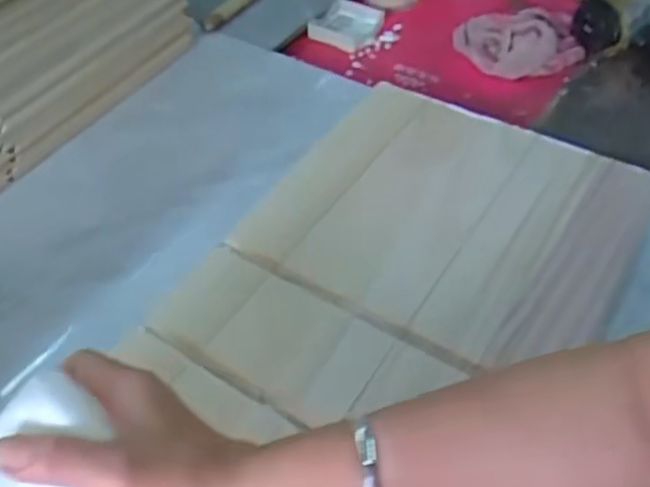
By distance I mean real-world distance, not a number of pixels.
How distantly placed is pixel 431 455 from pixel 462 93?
0.490 metres

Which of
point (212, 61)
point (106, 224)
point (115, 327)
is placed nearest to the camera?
point (115, 327)

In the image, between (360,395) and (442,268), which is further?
(442,268)

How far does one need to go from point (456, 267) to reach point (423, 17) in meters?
0.428

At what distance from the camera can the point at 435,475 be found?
1.126 feet

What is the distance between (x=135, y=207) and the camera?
59.2 centimetres

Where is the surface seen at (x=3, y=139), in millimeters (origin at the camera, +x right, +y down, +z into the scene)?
(-301, -97, 595)

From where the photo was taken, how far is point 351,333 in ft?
1.657

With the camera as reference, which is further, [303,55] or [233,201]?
[303,55]

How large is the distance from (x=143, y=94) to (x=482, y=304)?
431 mm

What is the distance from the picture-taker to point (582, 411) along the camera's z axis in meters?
0.343

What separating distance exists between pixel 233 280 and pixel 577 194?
31.2 cm

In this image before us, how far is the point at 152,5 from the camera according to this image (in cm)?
70.4

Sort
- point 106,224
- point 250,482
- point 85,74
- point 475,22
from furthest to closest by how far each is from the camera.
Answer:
point 475,22 → point 85,74 → point 106,224 → point 250,482

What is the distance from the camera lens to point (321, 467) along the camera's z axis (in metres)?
0.348

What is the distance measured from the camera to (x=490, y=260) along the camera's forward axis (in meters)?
0.554

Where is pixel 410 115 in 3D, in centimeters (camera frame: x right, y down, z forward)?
(8.6, -12.9, 67.4)

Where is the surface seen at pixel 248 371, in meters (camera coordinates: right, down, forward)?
(-0.055, 0.092, 0.481)

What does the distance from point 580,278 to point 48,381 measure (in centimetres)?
40.0

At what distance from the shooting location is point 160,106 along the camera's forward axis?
697mm

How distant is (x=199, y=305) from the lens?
521 millimetres

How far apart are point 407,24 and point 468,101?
0.175 m

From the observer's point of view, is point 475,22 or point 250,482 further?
point 475,22
